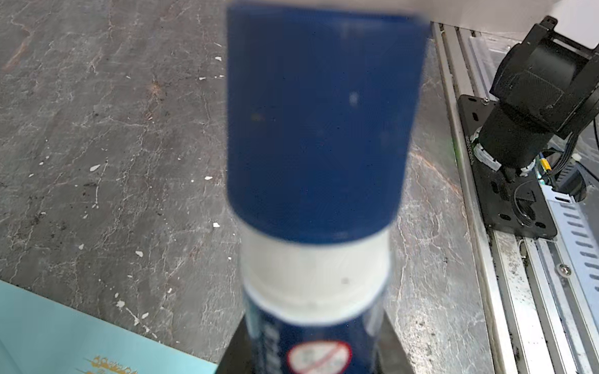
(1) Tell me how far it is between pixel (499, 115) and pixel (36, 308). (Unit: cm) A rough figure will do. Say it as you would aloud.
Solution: forty-three centimetres
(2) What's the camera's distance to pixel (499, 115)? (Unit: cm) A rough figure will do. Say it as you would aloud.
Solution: thirty-five centimetres
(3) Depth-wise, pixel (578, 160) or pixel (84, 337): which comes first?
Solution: pixel (84, 337)
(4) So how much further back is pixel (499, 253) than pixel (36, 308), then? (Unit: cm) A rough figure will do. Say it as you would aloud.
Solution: seven centimetres
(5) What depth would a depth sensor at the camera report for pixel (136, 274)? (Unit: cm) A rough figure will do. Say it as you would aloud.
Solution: twenty-eight centimetres
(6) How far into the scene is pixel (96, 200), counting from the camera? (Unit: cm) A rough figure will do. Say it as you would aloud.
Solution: thirty-two centimetres
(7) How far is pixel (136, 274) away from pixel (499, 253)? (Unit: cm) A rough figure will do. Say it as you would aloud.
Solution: thirty-two centimetres
